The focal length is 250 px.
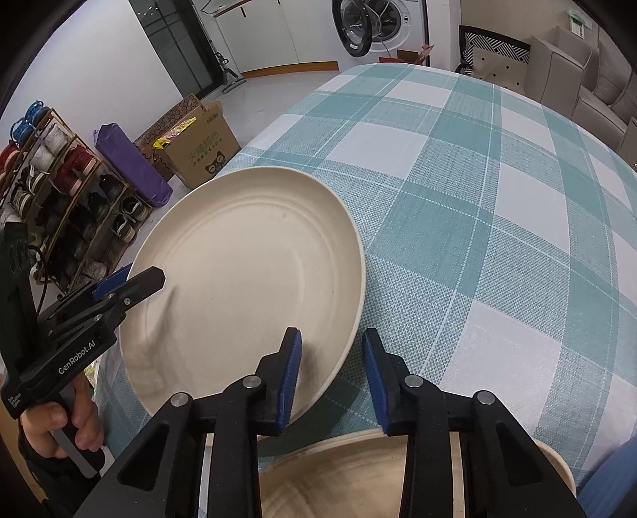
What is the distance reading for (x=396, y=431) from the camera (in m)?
0.06

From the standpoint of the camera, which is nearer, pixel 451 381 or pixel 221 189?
pixel 451 381

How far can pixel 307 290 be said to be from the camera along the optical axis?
14.8 cm

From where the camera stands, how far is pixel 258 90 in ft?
4.83

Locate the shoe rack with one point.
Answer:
(52,199)

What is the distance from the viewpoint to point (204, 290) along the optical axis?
16.4 centimetres

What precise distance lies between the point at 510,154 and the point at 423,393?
240 millimetres

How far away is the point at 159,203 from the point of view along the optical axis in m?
0.99

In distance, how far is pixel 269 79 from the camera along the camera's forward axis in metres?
1.56

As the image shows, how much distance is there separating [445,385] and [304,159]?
0.21m

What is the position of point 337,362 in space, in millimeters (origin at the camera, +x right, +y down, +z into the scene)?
(3, 38, 104)

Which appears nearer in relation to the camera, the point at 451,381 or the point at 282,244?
the point at 451,381

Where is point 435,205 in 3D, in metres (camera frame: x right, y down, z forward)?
(0.076, -0.051, 0.160)

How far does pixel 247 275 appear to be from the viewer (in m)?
0.16

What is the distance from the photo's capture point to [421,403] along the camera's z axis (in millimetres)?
65

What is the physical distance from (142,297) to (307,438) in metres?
0.15

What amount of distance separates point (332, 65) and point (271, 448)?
2071 millimetres

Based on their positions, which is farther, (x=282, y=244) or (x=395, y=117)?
(x=395, y=117)
